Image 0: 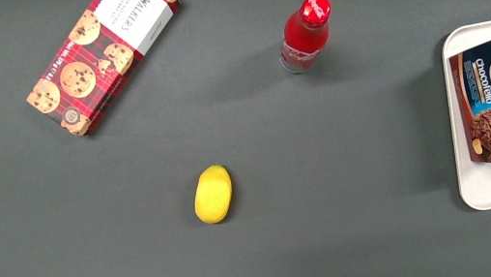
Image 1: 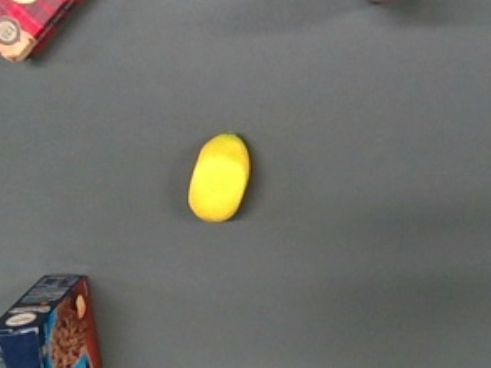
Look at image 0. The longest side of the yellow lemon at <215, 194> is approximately 3.2 in.
